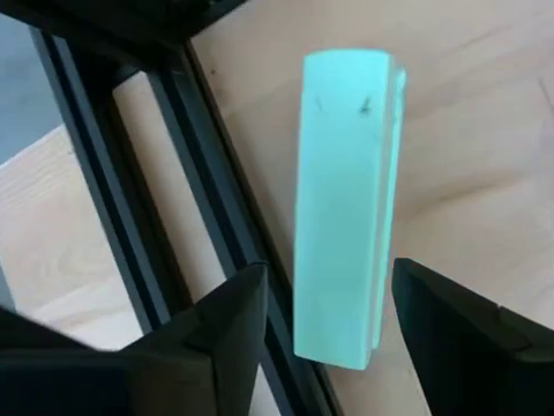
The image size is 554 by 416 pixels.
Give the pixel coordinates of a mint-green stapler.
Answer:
(345, 198)

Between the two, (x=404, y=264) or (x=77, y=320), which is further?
(x=77, y=320)

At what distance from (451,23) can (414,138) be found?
0.147ft

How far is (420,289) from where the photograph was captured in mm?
83

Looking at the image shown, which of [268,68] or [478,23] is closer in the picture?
[478,23]

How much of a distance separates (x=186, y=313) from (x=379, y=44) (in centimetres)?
12.9

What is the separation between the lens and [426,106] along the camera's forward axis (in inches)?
5.62

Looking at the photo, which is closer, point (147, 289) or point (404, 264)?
point (404, 264)

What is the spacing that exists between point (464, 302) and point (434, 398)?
0.023 meters

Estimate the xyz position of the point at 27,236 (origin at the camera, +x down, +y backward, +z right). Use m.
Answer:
(0.016, -0.211, -0.139)

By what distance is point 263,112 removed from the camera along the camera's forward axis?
0.164 metres

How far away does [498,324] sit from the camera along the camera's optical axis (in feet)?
0.208

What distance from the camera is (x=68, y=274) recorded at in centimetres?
20.3

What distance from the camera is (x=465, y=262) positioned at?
141 mm

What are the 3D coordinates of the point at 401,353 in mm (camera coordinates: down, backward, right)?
(60, -150, 51)

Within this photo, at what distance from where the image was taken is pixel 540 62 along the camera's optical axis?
13.0 cm

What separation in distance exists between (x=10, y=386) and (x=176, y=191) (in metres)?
0.145

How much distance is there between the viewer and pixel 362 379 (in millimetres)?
156
